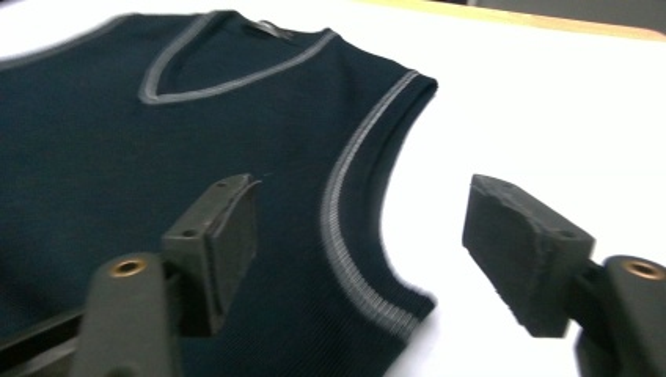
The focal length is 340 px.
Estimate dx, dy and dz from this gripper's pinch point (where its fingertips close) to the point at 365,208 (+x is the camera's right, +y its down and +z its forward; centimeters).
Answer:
(1.0, 0.5, 8.4)

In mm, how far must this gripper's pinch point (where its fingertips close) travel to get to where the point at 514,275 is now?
49

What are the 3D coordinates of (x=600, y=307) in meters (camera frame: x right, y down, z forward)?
(0.048, 0.021, 0.060)

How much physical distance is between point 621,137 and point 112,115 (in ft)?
1.204

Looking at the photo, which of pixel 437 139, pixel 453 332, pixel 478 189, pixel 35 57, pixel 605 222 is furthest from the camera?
pixel 35 57

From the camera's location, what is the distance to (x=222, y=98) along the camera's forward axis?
0.883 ft

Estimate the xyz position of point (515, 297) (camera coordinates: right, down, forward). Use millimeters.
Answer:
(42, 25, 78)

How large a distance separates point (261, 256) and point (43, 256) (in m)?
0.114

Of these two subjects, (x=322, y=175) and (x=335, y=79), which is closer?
(x=322, y=175)

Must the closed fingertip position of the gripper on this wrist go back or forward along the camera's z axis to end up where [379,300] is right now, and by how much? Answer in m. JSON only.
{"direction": "forward", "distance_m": 0.046}

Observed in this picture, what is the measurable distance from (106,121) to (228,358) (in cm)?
20.6

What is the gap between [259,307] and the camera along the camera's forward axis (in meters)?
0.161

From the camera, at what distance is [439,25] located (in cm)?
36.7

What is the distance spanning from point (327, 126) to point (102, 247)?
155mm

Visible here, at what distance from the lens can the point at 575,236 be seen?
0.069m

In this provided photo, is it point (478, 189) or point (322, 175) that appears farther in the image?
point (322, 175)

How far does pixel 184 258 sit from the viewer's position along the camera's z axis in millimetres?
68

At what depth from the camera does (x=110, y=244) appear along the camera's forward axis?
0.604ft

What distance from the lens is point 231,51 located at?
1.095 ft

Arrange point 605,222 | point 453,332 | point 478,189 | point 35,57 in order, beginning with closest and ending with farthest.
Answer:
point 478,189 → point 453,332 → point 605,222 → point 35,57

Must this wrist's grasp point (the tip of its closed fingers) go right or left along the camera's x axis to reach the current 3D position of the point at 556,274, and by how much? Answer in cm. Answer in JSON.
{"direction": "right", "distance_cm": 3.7}

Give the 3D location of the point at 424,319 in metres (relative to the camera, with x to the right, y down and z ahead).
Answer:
(0.042, 0.059, 0.154)

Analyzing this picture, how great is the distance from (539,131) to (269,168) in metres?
0.189

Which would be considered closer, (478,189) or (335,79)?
(478,189)

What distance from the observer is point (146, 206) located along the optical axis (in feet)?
0.663

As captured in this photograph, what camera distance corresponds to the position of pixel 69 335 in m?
0.062

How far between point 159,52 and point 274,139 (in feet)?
0.620
